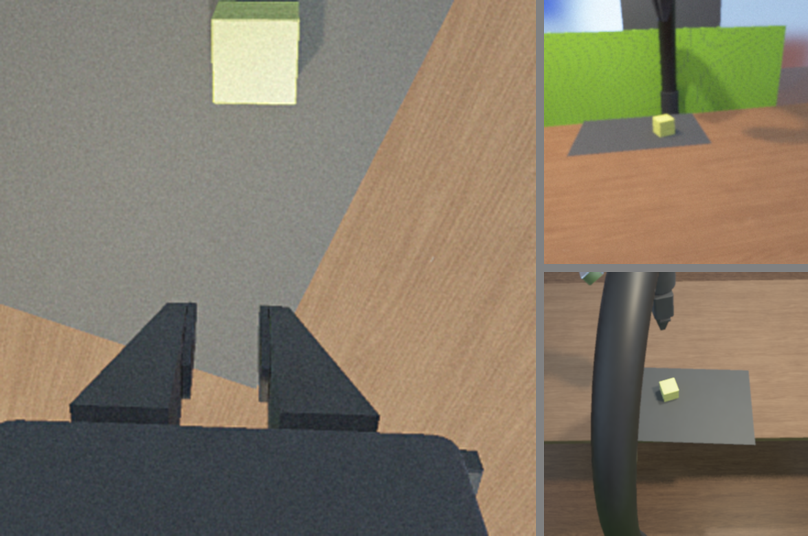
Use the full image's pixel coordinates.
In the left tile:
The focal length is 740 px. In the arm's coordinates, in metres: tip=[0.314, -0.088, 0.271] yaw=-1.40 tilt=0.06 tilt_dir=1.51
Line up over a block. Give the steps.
Block: at (256, 53)
Going straight down, the gripper lands at: (261, 46)
Offset right in the image ≈ -0.004 m
Offset up in the image ≈ -0.003 m
Image right, in the arm's axes = (cos(yaw), sin(yaw)) = (cos(-1.40), sin(-1.40)) = (0.170, -0.985)
Image up, in the arm's axes = (-sin(yaw), cos(yaw)) = (0.985, 0.170)
Move = offset right · image right + offset up · image up = -0.004 · (0.170, -0.985) + (-0.003) · (0.985, 0.170) = (-0.004, 0.003) m
Target = tip + move = (0.314, -0.088) + (-0.004, 0.003) = (0.310, -0.085) m
Length of the move = √((-0.004)² + 0.003²) = 0.005 m
Lined up to begin with (within 0.02 m)? 0.005 < 0.02, so yes
